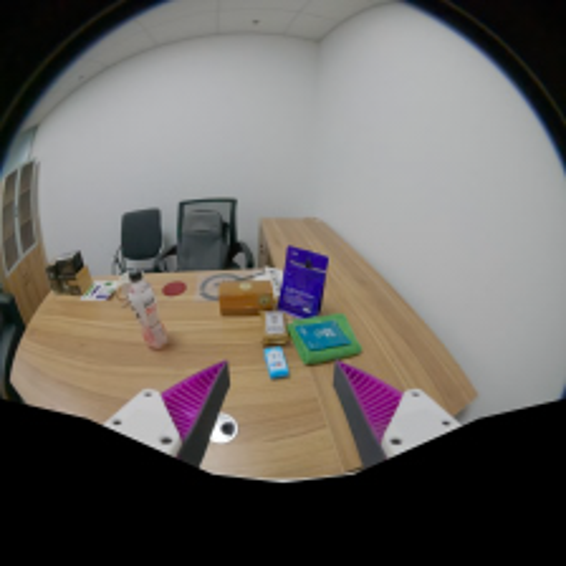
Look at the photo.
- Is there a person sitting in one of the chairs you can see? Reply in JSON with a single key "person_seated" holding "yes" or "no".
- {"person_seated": "no"}
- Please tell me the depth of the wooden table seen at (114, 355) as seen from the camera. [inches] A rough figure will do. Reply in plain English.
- The wooden table seen at (114, 355) sits about 17 inches away.
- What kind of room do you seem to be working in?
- An office or meeting room
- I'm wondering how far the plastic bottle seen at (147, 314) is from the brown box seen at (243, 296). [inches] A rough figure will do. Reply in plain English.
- I get 10 inches.
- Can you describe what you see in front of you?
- I see a light wooden table with a bottle, an upright purple package, a brown box, a green item with a blue packet on it, and a few other small things. Behind the table are dark office chairs and plain white walls. My two gripper fingers, with magenta ridged pads, are in the foreground.
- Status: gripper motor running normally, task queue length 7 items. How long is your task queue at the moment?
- My task queue has 7 items in it.
